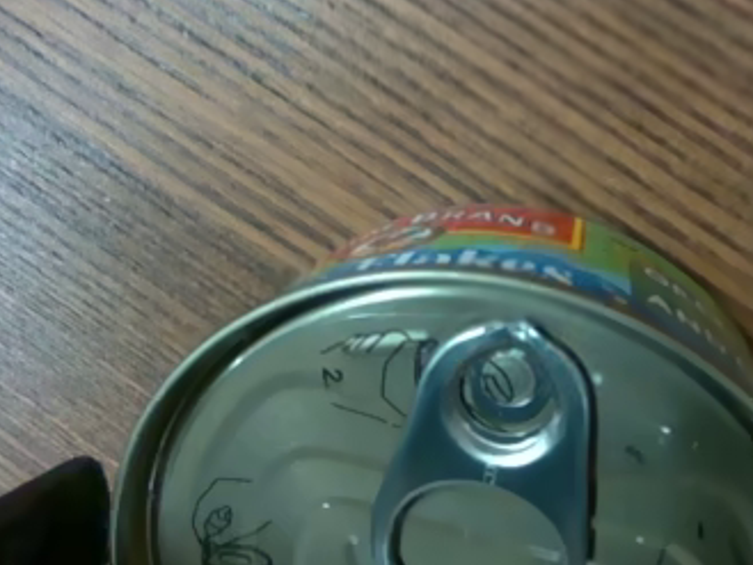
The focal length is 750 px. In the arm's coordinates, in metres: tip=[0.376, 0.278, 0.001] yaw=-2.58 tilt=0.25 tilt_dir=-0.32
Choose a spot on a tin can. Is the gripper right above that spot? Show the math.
Tin can: at (481, 467)
Going straight down, the gripper lands at: (449, 497)
Error right in the image ≈ 0.006 m
Error up in the image ≈ 0.017 m
Image right, in the arm's axes = (cos(yaw), sin(yaw)) = (cos(-2.58), sin(-2.58)) = (-0.846, -0.533)
Image up, in the arm's axes = (-sin(yaw), cos(yaw)) = (0.533, -0.846)
Move = error right × image right + error up × image up = 0.006 × (-0.846, -0.533) + 0.017 × (0.533, -0.846) = (0.004, -0.018) m
New position = tip + move = (0.376, 0.278) + (0.004, -0.018) = (0.380, 0.260) m
Distance to move = √(0.004² + (-0.018)²) = 0.018 m
Lined up (within 0.02 m)? 0.018 < 0.02, so yes
